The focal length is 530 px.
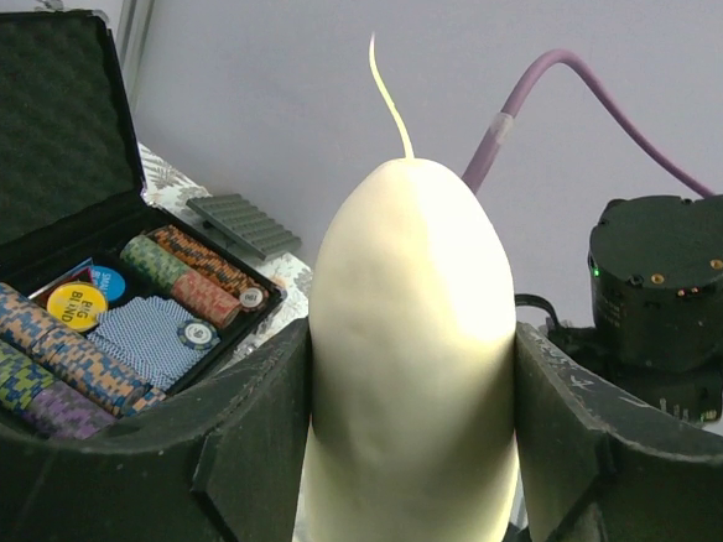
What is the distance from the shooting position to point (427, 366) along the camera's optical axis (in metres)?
0.115

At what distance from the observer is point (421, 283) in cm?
11.5

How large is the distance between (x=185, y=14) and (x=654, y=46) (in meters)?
0.583

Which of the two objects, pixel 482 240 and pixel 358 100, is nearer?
pixel 482 240

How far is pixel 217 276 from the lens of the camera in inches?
24.75

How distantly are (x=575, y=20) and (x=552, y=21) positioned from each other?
2.3cm

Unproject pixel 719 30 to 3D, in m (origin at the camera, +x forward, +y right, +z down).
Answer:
(0.495, 0.361, -0.244)

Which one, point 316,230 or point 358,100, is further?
point 316,230

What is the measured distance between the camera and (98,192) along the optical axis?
2.056 feet

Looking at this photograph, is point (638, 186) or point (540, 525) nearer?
point (540, 525)

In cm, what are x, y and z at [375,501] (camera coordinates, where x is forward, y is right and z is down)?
(12.5, 0.4, 5.4)

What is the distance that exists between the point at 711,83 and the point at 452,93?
28.1 cm

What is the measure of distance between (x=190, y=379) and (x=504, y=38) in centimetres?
48.8

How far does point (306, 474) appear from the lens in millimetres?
141

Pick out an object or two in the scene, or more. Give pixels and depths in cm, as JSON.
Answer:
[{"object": "radish", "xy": [412, 324], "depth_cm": 11.5}]

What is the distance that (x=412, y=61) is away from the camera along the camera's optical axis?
0.633 meters

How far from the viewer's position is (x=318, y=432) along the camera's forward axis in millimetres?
132

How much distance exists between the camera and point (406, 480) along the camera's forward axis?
12.1 centimetres
